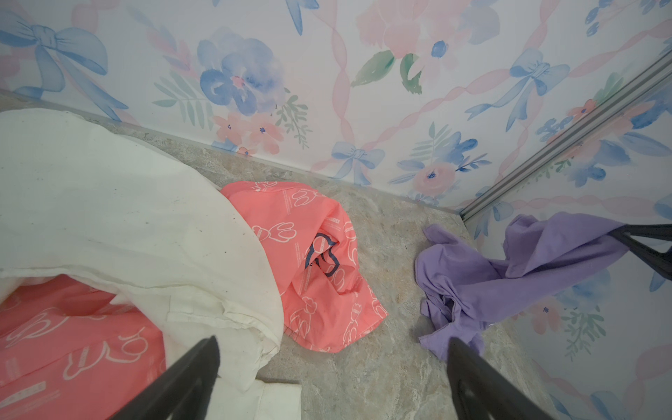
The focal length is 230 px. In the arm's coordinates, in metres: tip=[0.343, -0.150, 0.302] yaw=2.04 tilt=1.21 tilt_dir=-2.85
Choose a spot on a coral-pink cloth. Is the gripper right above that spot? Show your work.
Coral-pink cloth: pixel (299, 222)
Going straight down, the gripper lands at: (234, 403)
Offset right in the image ~ 0.033 m
Offset up in the image ~ 0.197 m
Image right, in the arm's axes = (cos(yaw), sin(yaw)) = (cos(2.04), sin(2.04)) = (-0.452, 0.892)
Image up, in the arm's axes = (-sin(yaw), cos(yaw)) = (-0.892, -0.452)
Move = offset right * image right + offset up * image up = 0.033 * (-0.452, 0.892) + 0.197 * (-0.892, -0.452) = (-0.191, -0.060) m
Target = tip + move = (0.343, -0.150) + (-0.191, -0.060) = (0.152, -0.210) m
Length of the move = sqrt((-0.191)**2 + (-0.060)**2) = 0.200 m
Lined up (within 0.02 m)? 0.200 >= 0.02, so no
